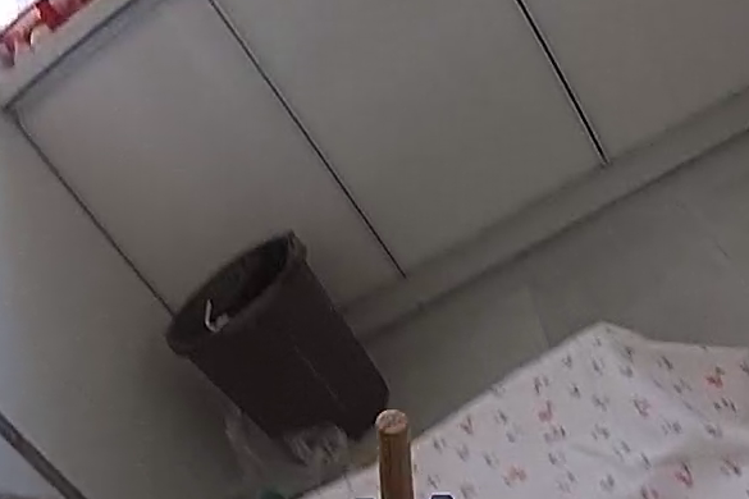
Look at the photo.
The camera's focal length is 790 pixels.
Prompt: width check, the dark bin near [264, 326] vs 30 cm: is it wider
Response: no

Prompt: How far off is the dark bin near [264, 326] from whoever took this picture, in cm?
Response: 111

